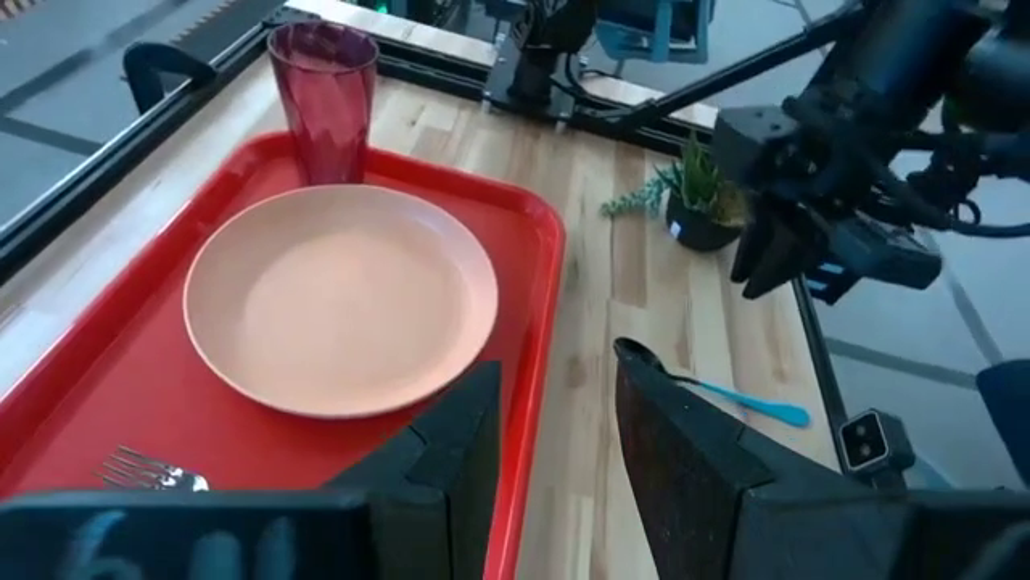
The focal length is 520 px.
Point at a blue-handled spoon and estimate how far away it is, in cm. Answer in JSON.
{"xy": [784, 411], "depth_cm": 49.1}
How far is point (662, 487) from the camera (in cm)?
8.2
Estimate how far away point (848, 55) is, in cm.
31.0
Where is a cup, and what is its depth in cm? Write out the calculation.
Pixel: (324, 53)
Endpoints: (284, 103), (370, 103)
Apparent size = 370 - 284 = 86 px
Real size ≈ 7.3 cm
Distance = focal length × real size / apparent size = 520 × 7.3 / 86 = 44.1 cm
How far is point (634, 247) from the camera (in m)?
0.603
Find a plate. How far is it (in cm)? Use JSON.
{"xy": [341, 292], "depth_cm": 46.8}
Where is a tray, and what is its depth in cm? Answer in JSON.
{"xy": [119, 387], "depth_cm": 37.8}
